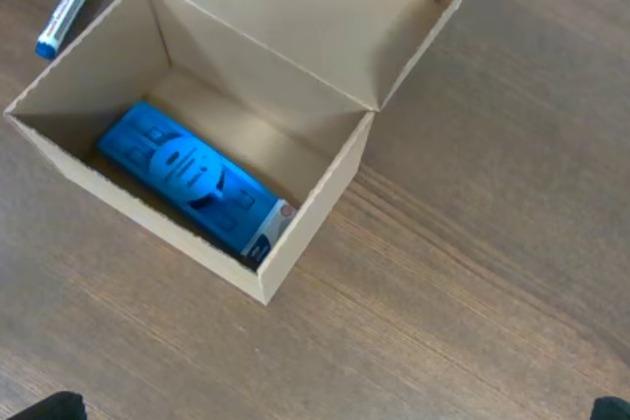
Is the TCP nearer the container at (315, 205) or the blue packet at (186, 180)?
container
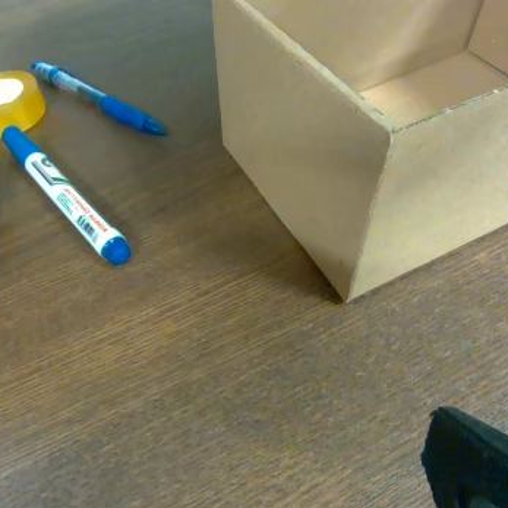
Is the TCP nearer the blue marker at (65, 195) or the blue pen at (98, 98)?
blue marker
